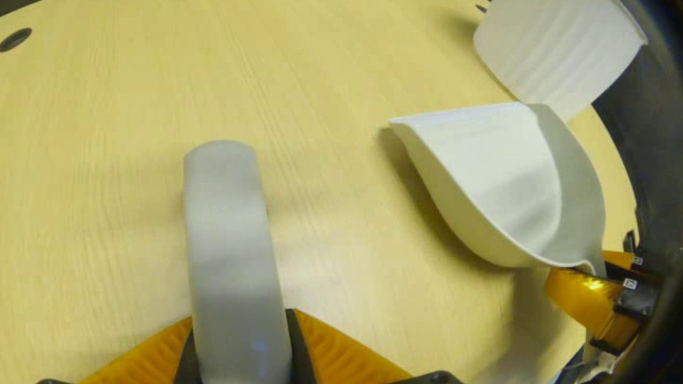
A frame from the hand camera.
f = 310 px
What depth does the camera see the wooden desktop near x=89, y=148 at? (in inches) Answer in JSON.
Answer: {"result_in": 5.7}
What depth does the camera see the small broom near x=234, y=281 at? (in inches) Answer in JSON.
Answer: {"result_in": 4.2}
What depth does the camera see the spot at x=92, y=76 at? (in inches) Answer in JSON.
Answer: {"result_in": 6.4}
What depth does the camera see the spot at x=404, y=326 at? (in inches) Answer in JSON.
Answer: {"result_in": 6.7}
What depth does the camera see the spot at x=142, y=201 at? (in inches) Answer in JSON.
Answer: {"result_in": 5.7}
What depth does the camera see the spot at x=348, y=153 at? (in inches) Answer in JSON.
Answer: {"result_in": 8.0}
